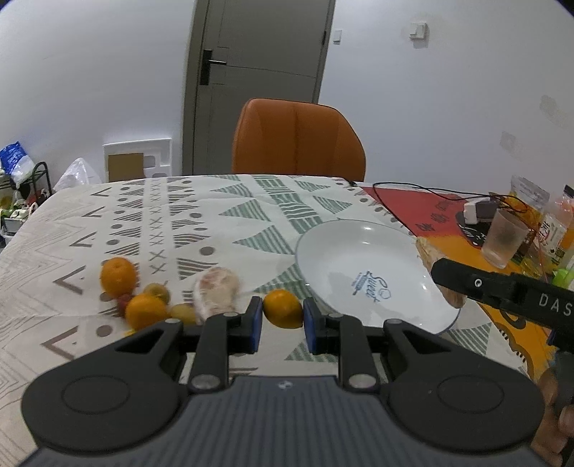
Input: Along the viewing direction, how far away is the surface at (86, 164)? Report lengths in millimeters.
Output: around 1217 millimeters
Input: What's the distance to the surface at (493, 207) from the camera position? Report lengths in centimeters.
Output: around 51.2 centimeters
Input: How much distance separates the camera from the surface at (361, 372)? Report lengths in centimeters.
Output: around 6.3 centimeters
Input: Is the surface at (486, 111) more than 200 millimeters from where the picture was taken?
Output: yes
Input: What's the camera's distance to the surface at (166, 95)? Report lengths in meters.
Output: around 1.303 meters
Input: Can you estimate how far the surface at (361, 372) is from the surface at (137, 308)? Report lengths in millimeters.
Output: around 195 millimeters
